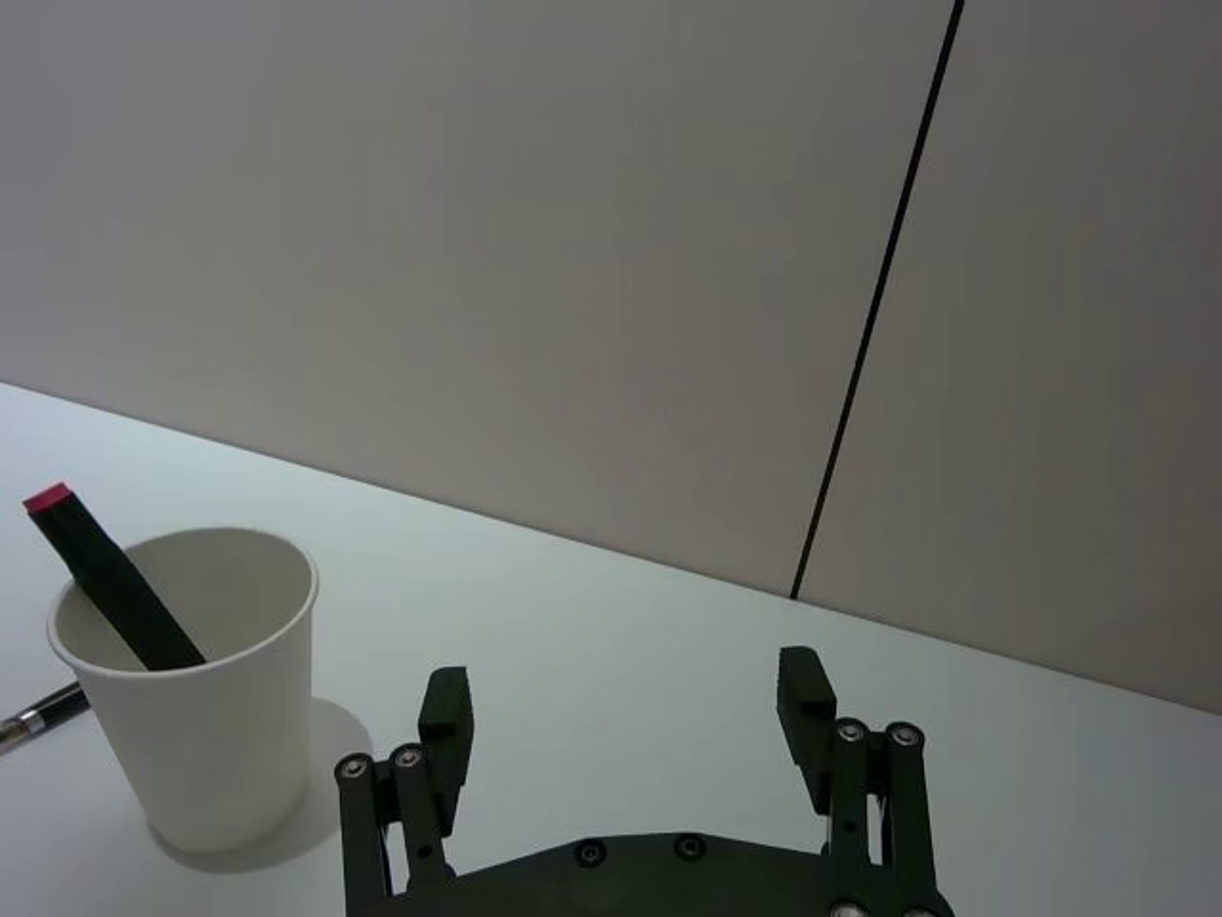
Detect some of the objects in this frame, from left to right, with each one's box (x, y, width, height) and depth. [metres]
1. black pen: [0, 682, 90, 73]; 0.349 m
2. black marker: [25, 483, 179, 188]; 0.273 m
3. white paper cup: [48, 527, 271, 325]; 0.270 m

